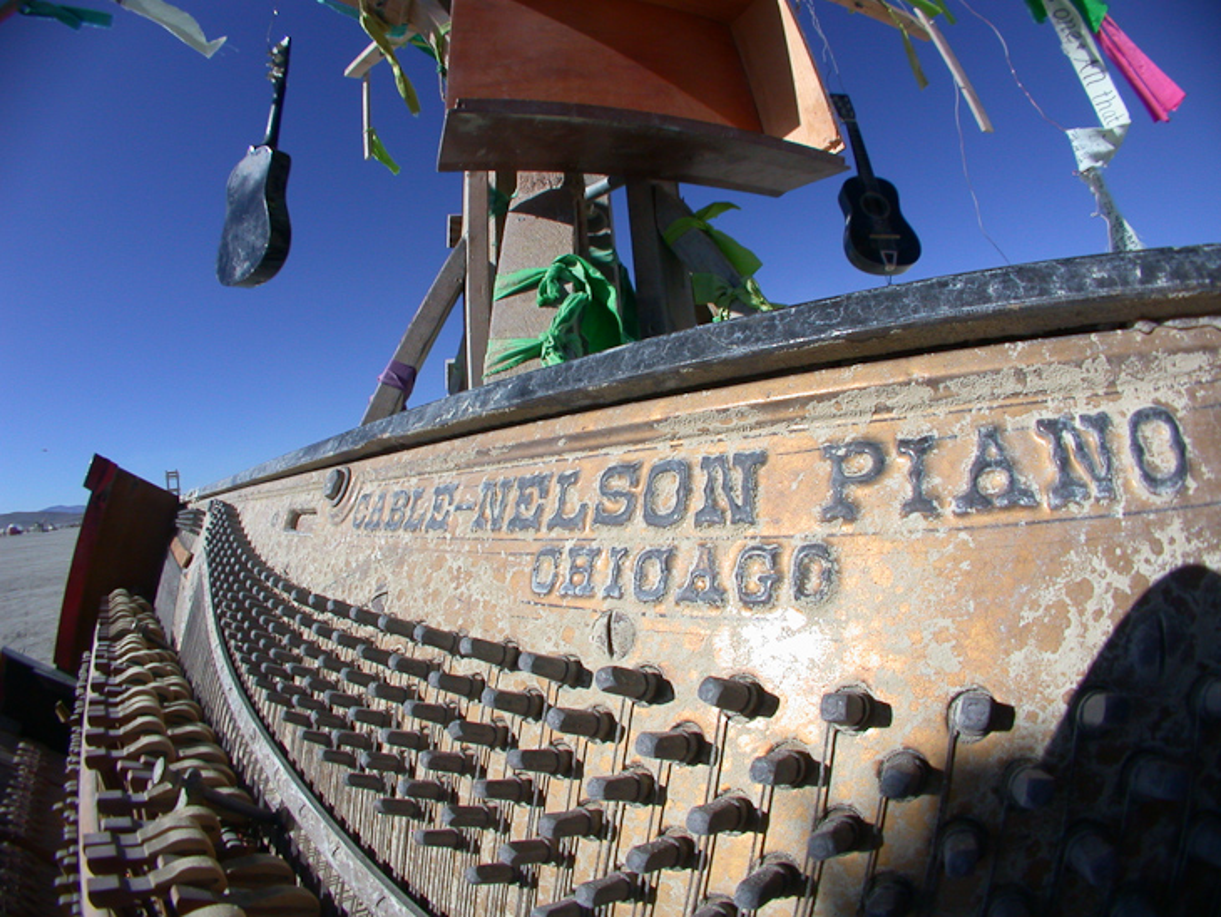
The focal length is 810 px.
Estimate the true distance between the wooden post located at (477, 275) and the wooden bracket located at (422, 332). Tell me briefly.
Around 0.18 m, point to point.
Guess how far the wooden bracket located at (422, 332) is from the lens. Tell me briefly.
It's roughly 1.79 m from the lens.
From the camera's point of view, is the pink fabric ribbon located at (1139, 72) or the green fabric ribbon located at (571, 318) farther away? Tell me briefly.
The more distant is the pink fabric ribbon.
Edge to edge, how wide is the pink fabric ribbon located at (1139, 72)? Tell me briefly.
Just about 0.07 m.
